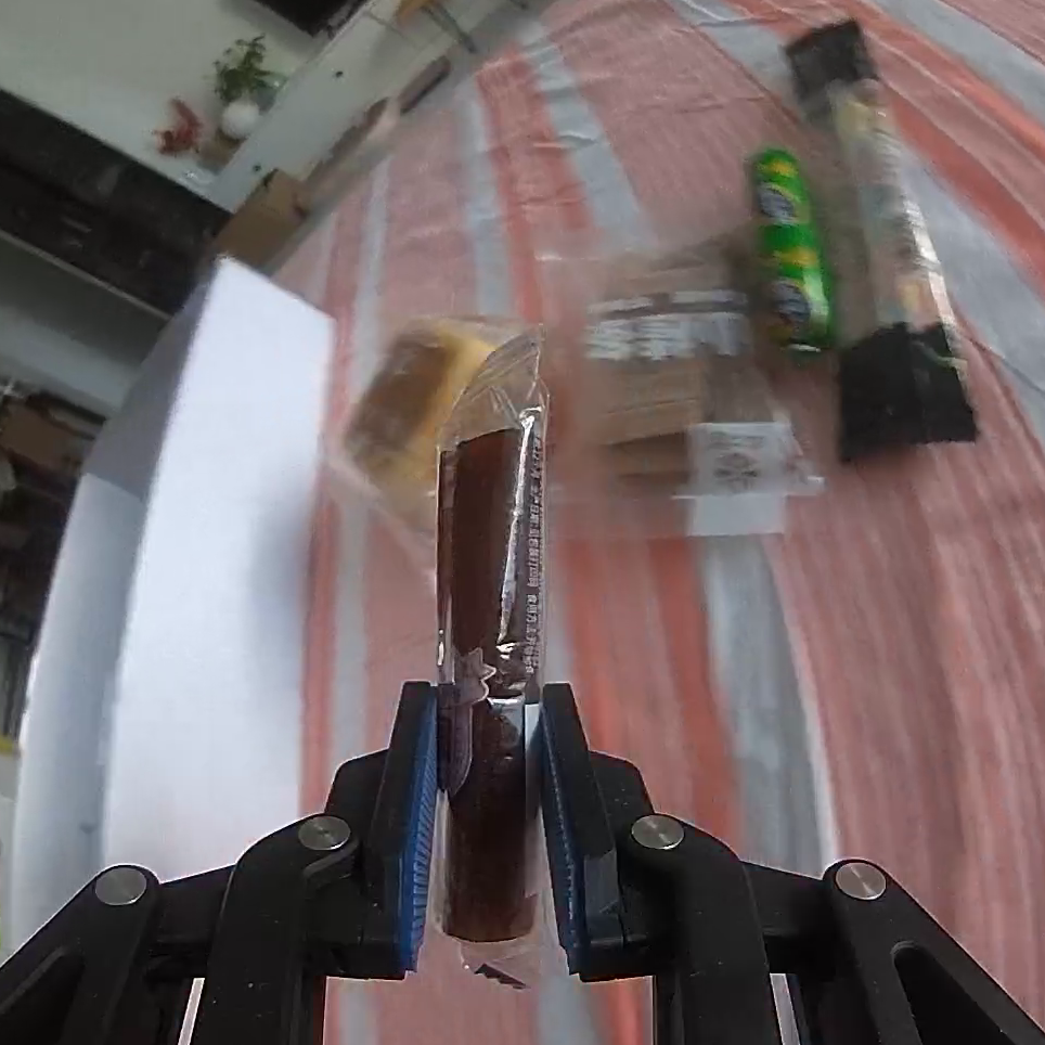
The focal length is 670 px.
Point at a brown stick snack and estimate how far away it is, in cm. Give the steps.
Pixel: (489, 476)
Opposite edges: (440, 648), (539, 649)
Size in the image = √((539 - 440)² + (649 - 648)²) = 99 px
Actual size ≈ 1.6 cm
Depth = focal length × actual size / size in the image = 670 × 1.6 / 99 = 10.8 cm
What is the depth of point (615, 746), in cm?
17.9
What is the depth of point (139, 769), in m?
0.246
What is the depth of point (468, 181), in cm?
38.0
